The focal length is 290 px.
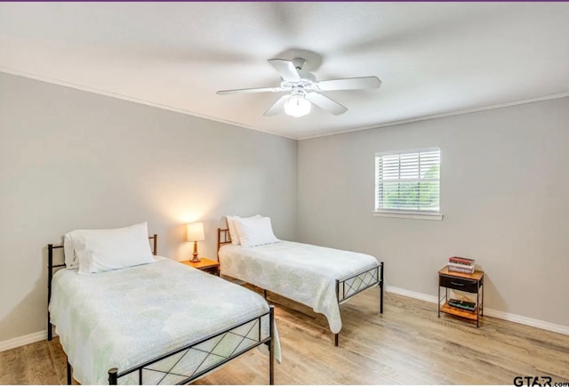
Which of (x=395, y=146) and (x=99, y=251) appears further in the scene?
(x=395, y=146)

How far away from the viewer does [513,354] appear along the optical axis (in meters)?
2.56

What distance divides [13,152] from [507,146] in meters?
5.08

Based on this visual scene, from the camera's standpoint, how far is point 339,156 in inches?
191

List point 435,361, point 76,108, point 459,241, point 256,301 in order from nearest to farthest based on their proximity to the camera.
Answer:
point 256,301 < point 435,361 < point 76,108 < point 459,241

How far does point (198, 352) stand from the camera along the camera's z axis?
5.46 ft

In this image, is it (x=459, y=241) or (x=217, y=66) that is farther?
(x=459, y=241)

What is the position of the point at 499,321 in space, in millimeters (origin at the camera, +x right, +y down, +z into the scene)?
(2441, 1455, 3254)

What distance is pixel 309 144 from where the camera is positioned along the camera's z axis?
5289 mm

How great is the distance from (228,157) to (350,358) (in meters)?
3.05

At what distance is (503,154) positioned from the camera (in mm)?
3324

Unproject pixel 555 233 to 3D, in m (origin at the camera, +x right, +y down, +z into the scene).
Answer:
(2.88, 0.43, 3.04)

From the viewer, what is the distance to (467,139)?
357 centimetres

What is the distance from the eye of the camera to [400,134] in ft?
13.6

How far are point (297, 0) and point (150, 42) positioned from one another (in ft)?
3.64

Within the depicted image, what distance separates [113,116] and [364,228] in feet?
12.2

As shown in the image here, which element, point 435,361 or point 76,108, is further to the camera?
point 76,108

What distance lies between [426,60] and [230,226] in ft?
10.1

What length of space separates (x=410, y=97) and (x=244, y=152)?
250 centimetres

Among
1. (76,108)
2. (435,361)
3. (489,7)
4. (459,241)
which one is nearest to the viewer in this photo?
(489,7)

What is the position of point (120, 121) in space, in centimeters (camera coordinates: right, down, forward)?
(-185, -81, 324)

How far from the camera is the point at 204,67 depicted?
7.91 ft

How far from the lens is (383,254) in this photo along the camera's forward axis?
14.2 feet
